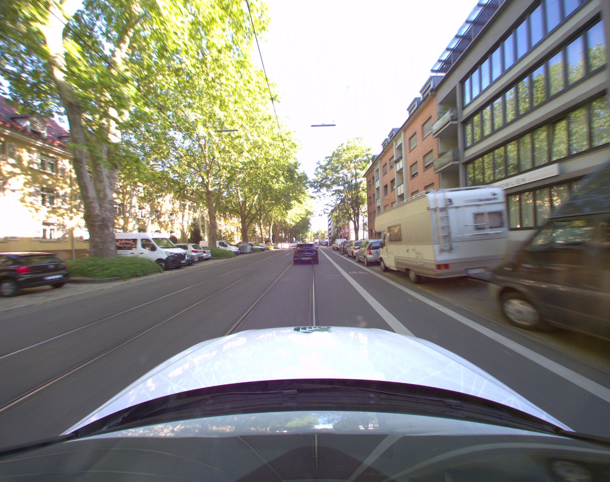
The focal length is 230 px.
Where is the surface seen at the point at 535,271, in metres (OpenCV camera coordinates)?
(3.56, 0.50, 3.60)

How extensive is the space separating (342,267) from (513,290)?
30.3 ft

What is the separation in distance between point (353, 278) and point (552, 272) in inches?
243

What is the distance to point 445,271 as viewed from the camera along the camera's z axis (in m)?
6.38

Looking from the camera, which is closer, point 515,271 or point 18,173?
point 515,271

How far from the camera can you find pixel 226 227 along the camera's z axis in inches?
2340

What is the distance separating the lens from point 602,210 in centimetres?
277

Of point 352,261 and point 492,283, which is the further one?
point 352,261

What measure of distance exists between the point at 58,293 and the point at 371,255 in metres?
13.7

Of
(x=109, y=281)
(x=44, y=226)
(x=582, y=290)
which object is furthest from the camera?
(x=44, y=226)

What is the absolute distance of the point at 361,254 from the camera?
1532 centimetres

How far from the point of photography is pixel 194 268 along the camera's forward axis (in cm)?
1536

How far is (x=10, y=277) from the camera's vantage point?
7835 millimetres

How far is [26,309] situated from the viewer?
622 centimetres

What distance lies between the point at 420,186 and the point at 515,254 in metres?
20.4

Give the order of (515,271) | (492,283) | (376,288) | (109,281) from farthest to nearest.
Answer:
1. (109,281)
2. (376,288)
3. (492,283)
4. (515,271)

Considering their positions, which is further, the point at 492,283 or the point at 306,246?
the point at 306,246

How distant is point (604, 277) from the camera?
9.05ft

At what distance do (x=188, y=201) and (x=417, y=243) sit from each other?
44.0 metres

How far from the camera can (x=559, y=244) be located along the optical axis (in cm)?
337

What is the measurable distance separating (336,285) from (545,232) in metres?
5.35

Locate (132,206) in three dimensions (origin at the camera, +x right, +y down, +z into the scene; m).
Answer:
(-22.26, -4.13, 28.79)

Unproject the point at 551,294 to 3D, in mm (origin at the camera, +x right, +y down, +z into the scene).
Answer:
(3583, 799, 3373)
